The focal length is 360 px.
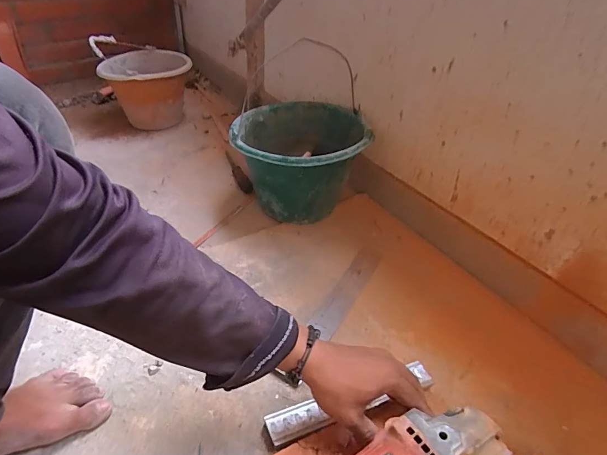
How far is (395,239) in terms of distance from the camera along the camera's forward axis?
74.0cm

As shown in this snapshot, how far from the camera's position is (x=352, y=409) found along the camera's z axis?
0.36 m

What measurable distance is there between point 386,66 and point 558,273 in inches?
17.50

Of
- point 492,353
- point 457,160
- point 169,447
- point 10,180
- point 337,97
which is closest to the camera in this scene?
point 10,180

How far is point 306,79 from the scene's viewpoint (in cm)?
96.5

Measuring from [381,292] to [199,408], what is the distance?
33.9 centimetres

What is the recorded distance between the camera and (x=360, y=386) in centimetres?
35.7

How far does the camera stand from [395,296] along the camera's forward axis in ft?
2.05

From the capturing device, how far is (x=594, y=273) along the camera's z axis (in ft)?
1.70

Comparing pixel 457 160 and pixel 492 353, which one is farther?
pixel 457 160

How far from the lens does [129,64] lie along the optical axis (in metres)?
1.03

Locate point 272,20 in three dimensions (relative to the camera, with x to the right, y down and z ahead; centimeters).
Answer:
(-8.8, -56.8, 99.8)

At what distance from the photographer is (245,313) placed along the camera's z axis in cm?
32.2

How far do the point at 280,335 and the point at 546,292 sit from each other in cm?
44.1

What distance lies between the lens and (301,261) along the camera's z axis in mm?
666

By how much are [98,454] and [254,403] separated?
0.19 metres

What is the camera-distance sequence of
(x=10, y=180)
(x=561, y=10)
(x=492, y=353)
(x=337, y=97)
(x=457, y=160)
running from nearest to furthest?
1. (x=10, y=180)
2. (x=561, y=10)
3. (x=492, y=353)
4. (x=457, y=160)
5. (x=337, y=97)

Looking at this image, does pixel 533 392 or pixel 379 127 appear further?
pixel 379 127

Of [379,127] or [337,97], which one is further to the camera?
[337,97]

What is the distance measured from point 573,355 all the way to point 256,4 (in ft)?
2.67

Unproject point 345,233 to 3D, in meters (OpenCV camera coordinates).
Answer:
(0.080, 0.012, 0.745)

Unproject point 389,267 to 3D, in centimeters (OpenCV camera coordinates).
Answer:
(15.1, 7.3, 67.9)

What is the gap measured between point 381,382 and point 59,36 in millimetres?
1590
